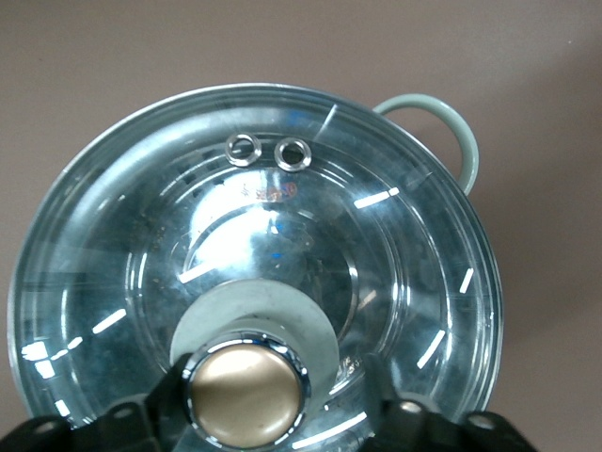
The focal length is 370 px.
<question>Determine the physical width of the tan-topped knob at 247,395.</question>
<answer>~37 mm.</answer>
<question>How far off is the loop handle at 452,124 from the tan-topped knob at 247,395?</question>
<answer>~194 mm.</answer>
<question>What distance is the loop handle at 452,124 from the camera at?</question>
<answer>~225 mm.</answer>
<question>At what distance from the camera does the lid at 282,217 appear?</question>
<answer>~195 mm.</answer>
